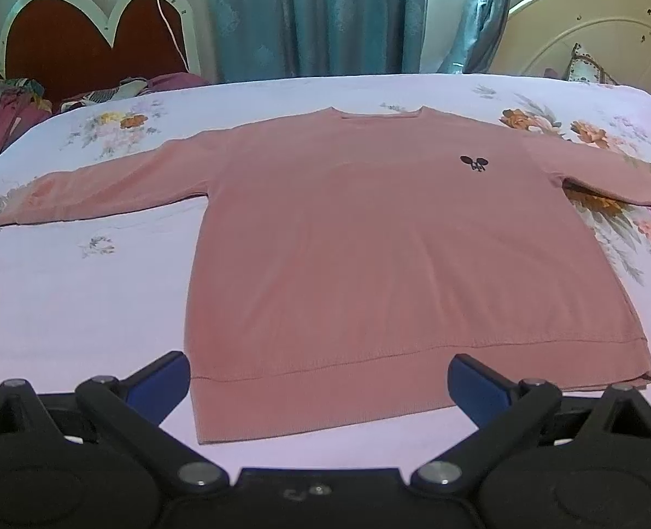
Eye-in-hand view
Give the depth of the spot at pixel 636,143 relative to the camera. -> 652 mm
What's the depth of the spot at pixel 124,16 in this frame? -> 1325 mm
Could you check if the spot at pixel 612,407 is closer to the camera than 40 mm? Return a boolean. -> false
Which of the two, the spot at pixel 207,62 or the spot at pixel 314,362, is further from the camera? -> the spot at pixel 207,62
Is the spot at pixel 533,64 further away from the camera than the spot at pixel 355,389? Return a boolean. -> true
